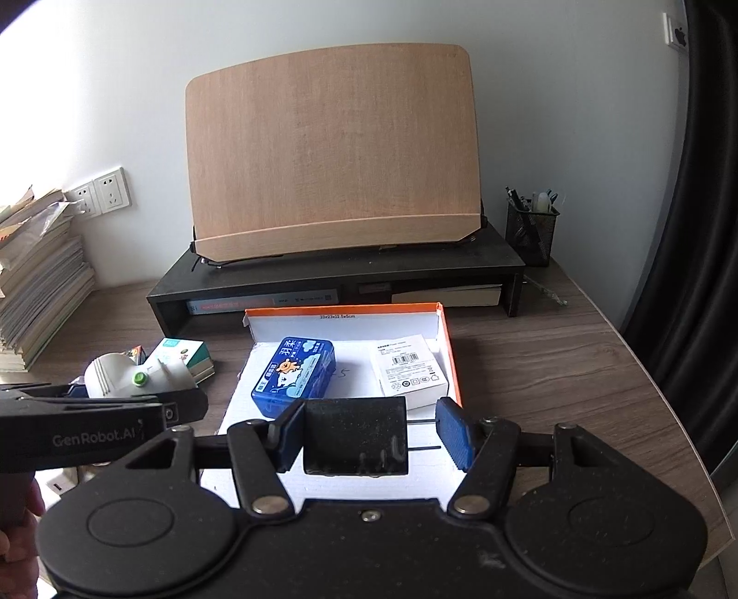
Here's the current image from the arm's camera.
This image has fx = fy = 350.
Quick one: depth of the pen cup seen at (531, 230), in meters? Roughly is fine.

The depth of the pen cup seen at (531, 230) is 0.49 meters.

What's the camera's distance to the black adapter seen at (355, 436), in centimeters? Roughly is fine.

The black adapter seen at (355, 436) lies at roughly 12 centimeters from the camera.

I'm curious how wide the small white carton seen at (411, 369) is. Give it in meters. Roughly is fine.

Edge to edge, the small white carton seen at (411, 369) spans 0.06 meters.

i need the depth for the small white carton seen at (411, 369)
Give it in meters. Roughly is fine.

The estimated depth of the small white carton seen at (411, 369) from the camera is 0.32 meters.

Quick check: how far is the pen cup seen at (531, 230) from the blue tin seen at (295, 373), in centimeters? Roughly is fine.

The real-world distance between the pen cup seen at (531, 230) and the blue tin seen at (295, 373) is approximately 41 centimeters.

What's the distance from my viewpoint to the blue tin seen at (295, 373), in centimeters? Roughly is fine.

In this image, the depth of the blue tin seen at (295, 373) is roughly 32 centimeters.

